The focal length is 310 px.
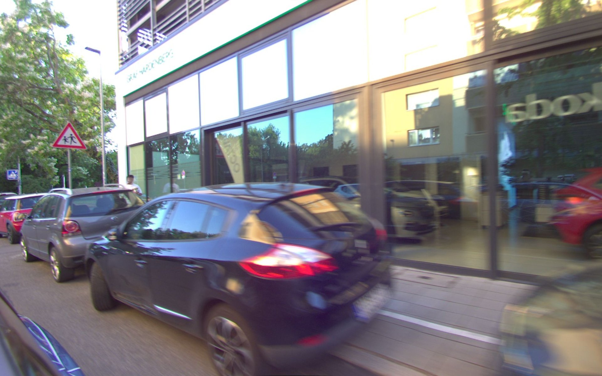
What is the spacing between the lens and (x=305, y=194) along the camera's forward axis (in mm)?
2639

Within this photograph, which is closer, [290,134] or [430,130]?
[430,130]

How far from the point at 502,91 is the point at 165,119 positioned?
29.8 ft

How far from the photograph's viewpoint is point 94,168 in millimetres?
41579

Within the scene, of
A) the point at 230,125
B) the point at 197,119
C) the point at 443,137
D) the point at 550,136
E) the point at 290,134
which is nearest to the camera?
the point at 443,137

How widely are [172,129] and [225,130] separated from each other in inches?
96.3

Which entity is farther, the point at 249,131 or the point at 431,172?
the point at 249,131

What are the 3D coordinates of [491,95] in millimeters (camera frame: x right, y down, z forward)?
(2612, -1188, 4187)

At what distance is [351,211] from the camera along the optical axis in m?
2.62

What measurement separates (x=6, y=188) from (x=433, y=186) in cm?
4697

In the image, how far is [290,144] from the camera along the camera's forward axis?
641cm

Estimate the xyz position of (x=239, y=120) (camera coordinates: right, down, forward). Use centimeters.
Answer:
(-139, -158, 760)

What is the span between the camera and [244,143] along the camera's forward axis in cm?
775

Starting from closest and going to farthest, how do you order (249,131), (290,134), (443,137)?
(443,137), (290,134), (249,131)

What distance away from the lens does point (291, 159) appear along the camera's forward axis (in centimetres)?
639

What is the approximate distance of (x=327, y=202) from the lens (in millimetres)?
2590

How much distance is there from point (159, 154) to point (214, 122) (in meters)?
40.5

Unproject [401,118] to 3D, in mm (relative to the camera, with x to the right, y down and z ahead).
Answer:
(8185, -5188, 24448)

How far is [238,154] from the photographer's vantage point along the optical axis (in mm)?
8309

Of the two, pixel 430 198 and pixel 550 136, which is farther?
pixel 550 136

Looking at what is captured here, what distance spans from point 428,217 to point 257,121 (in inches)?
168

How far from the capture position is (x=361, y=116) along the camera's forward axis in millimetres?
5405

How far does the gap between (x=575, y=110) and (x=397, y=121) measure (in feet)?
36.8
